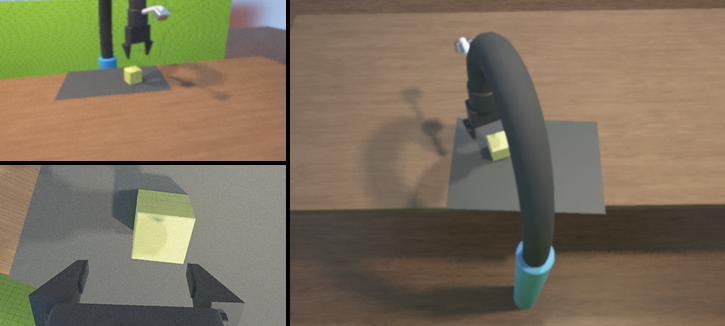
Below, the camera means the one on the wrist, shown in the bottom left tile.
(1) Relative to the camera, is the block located at (x=162, y=226) farther off than point (x=22, y=275)? Reply YES or NO.
Solution: NO
(2) Relative to the camera, is point (x=41, y=269) farther off than point (x=50, y=205)? Reply YES or NO.
Solution: YES
(3) Relative to the camera, is point (x=195, y=211) farther off than point (x=285, y=291)? Reply YES or NO.
Solution: NO
(4) Relative to the camera, is point (x=261, y=231) farther off than point (x=7, y=323)? Reply YES or NO.
Solution: NO
